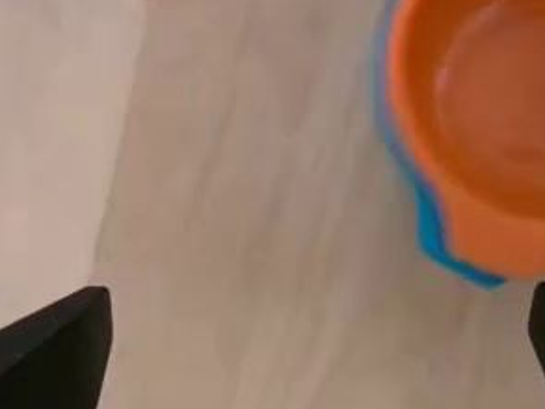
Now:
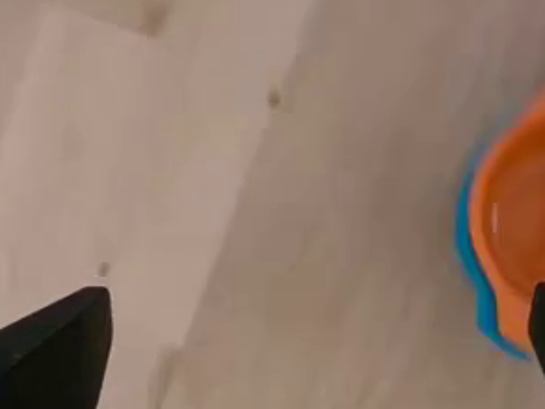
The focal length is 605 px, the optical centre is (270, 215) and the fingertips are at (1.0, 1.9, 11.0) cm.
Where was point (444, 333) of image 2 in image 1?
[395, 263]
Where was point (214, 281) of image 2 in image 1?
[108, 229]
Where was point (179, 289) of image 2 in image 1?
[69, 242]
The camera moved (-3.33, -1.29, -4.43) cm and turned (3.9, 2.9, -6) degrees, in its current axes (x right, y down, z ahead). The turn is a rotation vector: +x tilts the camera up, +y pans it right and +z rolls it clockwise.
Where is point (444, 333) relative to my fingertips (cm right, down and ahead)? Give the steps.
In image 1: (395, 263)
Lens distortion: small
Corrected for the turn = (395, 263) rotated by (-3.9, -2.9, 6) degrees = (357, 315)
Parallax in x = 357 − 444 = -87 px
Pixels from centre = 357 − 270 = 87 px
Depth = (focal length × move right − pixels from centre × move ahead) ÷ parallax = (605 × (-3.33) − 87 × (-4.43)) ÷ (-87) = (-2014.65 − (-385.41)) ÷ (-87) = -1629.24 ÷ (-87) = 18.7 cm
Right of the camera = (x − centre x) × depth ÷ focal length = (444 − 270) × 18.7 ÷ 605 = 5.4 cm
Down from the camera = (y − centre y) × depth ÷ focal length = (333 − 215) × 18.7 ÷ 605 = 3.6 cm
From the fingertips = (right, down, depth) − fingertips = (5.4, 3.6, 18.7) − (1.0, 1.9, 11.0) = (4.4, 1.7, 7.7) cm
Would closing now pinch that exact spot? no
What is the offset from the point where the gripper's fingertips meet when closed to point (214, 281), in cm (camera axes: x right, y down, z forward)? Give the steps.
In image 1: (108, 229)
Lens distortion: small
Corrected for the turn = (108, 229) rotated by (-3.9, -2.9, 6) degrees = (71, 252)
Parallax in x = 71 − 214 = -143 px
Pixels from centre = 71 − 270 = -199 px
Depth = (focal length × move right − pixels from centre × move ahead) ÷ parallax = (605 × (-3.33) − (-199) × (-4.43)) ÷ (-143) = (-2014.65 − 881.57) ÷ (-143) = -2896.22 ÷ (-143) = 20.3 cm
Right of the camera = (x − centre x) × depth ÷ focal length = (214 − 270) × 20.3 ÷ 605 = -1.9 cm
Down from the camera = (y − centre y) × depth ÷ focal length = (281 − 215) × 20.3 ÷ 605 = 2.2 cm
From the fingertips = (right, down, depth) − fingertips = (-1.9, 2.2, 20.3) − (1.0, 1.9, 11.0) = (-2.9, 0.3, 9.3) cm
Would closing now pinch that exact spot? no
